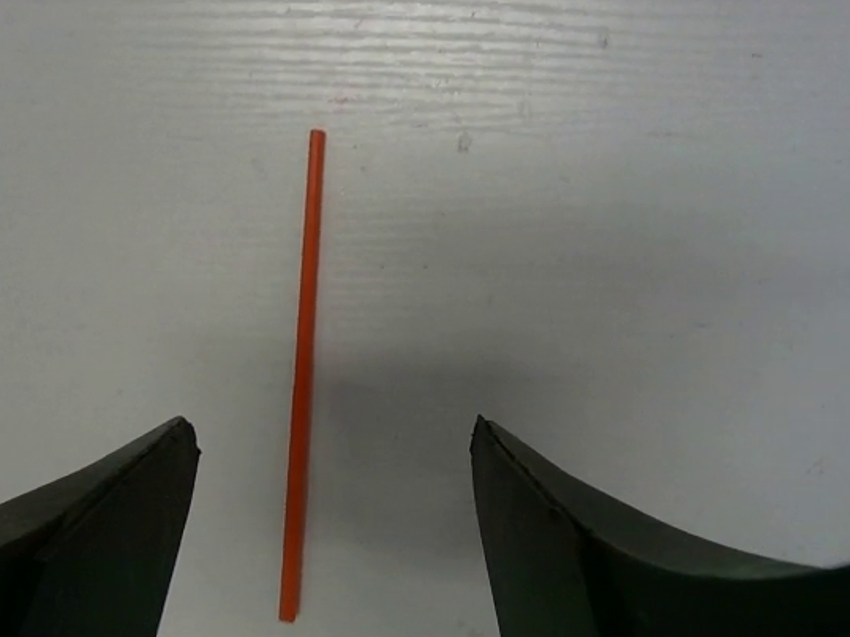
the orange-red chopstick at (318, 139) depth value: 19.2 cm
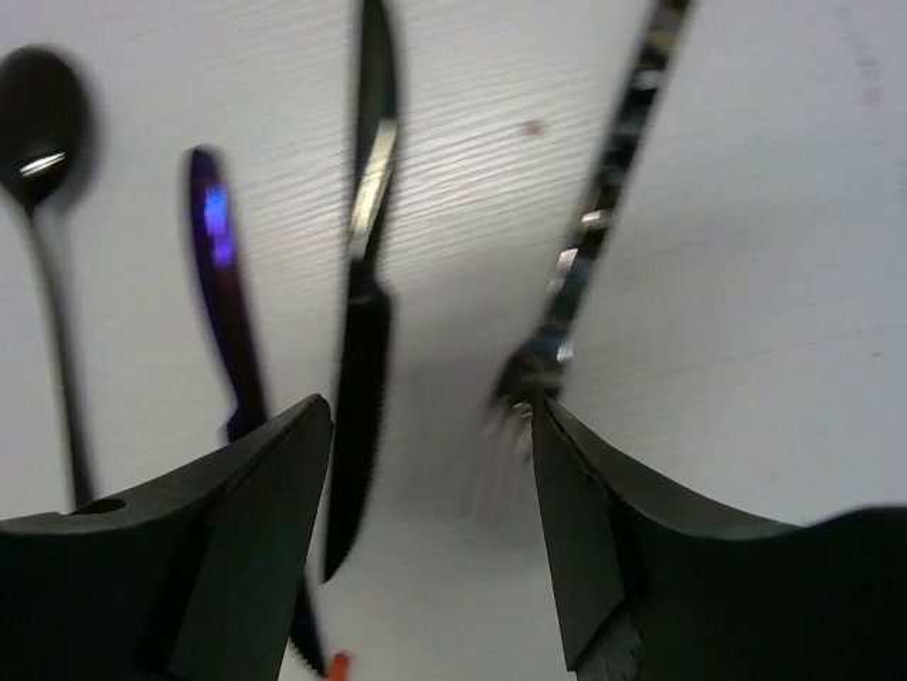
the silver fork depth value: 20.3 cm
